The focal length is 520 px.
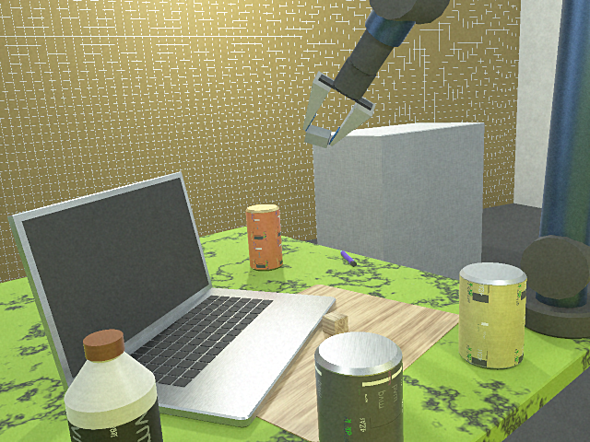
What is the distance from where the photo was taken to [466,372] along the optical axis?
0.602 m

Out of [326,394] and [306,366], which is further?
[306,366]

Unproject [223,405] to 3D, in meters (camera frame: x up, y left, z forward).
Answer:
(-0.192, 0.074, 0.540)

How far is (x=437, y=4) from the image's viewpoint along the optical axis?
71.1 cm

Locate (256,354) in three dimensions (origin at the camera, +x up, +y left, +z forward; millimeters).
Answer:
(-167, 48, 645)

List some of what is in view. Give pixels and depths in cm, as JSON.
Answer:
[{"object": "block", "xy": [317, 136], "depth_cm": 90.7}, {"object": "can", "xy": [491, 315], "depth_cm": 58.6}, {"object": "cube", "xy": [335, 323], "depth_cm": 70.2}, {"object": "bottle", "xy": [112, 395], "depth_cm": 39.3}]

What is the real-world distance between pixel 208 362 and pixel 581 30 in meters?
0.588

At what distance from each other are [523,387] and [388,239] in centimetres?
157.1

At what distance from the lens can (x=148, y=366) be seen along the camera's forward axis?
62.9cm

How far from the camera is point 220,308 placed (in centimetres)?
79.7

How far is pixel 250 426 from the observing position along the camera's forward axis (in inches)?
20.62

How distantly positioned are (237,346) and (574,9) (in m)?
0.575

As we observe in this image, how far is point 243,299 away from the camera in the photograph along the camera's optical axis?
0.830 m

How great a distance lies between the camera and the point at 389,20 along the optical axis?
723 millimetres

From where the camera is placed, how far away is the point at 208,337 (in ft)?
2.305

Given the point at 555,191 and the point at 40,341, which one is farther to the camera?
the point at 40,341

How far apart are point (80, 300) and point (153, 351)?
0.114m

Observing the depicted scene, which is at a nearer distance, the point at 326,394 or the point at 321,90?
the point at 326,394
